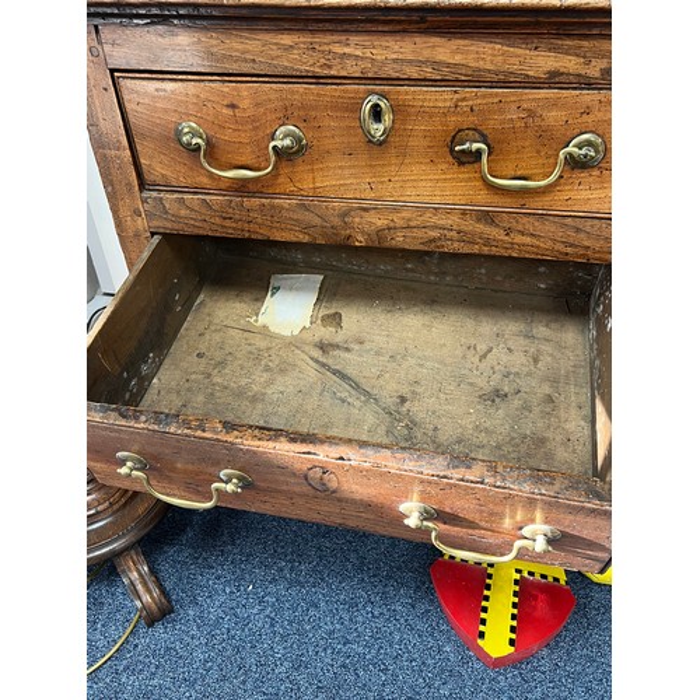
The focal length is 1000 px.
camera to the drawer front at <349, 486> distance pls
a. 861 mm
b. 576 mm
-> a
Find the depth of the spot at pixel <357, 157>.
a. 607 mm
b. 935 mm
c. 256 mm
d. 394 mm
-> b
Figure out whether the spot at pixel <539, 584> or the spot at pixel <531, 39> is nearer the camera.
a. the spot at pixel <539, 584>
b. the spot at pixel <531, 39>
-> b
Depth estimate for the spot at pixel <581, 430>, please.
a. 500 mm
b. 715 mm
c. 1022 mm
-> c
